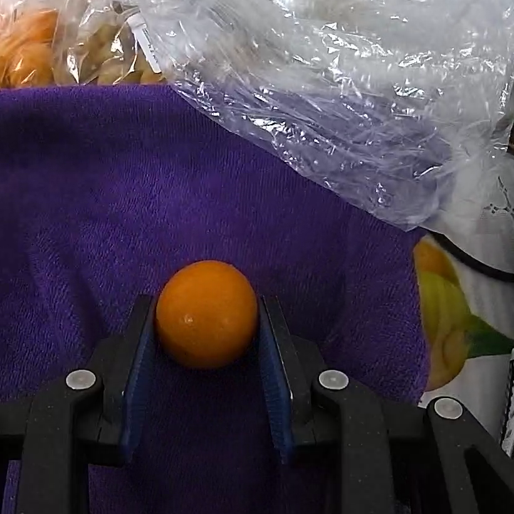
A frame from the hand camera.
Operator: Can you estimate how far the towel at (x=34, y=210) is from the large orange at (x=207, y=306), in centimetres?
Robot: 9.9 centimetres
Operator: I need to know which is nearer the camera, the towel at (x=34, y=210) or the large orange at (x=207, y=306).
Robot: the large orange
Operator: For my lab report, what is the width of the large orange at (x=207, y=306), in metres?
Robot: 0.029 metres
